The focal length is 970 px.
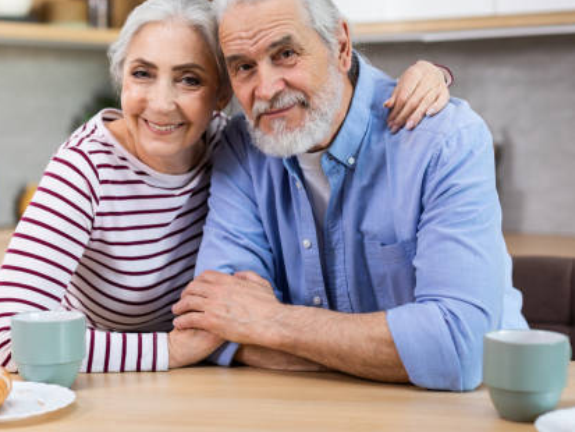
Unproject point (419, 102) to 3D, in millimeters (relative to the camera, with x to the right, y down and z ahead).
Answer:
(221, -190, 1626)

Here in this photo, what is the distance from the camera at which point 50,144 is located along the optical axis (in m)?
3.81

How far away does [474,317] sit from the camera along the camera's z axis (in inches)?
55.3

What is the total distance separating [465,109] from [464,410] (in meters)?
0.59

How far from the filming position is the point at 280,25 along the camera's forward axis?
1.58m

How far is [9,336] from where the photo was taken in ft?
4.88

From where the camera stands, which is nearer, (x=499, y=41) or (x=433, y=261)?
(x=433, y=261)

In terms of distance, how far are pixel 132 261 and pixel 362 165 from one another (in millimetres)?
455

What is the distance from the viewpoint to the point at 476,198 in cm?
150

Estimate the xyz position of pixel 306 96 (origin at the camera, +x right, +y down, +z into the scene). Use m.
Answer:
(0.03, -0.20, 1.62)

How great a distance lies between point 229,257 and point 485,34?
1930 mm

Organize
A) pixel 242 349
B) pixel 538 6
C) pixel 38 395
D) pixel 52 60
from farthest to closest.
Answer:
pixel 52 60 > pixel 538 6 > pixel 242 349 > pixel 38 395

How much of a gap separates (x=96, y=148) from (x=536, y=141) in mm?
2178

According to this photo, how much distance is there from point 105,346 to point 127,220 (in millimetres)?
345

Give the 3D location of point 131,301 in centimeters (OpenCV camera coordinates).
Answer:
(-29, 16, 179)

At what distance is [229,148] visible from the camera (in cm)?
179

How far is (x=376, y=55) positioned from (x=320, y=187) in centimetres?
207

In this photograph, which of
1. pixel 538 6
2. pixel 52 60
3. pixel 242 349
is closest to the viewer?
pixel 242 349

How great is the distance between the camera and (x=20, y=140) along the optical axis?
12.2ft

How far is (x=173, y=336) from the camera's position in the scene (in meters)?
1.50

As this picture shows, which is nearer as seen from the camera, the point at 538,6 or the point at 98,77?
the point at 538,6

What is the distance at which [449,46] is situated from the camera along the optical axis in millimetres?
3613

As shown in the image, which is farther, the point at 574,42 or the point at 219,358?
the point at 574,42
